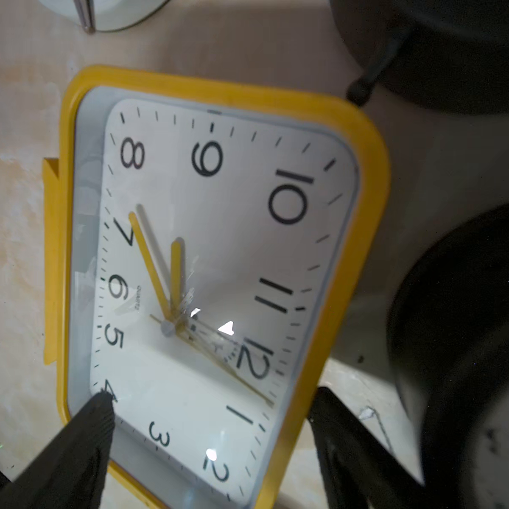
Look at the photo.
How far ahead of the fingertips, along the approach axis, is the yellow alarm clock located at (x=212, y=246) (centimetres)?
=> 2.1 cm
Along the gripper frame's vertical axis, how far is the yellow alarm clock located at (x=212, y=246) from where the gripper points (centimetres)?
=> up: 4.6 cm
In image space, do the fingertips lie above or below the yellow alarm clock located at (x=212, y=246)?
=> below
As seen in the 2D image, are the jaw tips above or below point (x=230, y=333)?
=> below
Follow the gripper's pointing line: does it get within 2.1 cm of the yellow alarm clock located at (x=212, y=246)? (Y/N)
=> N
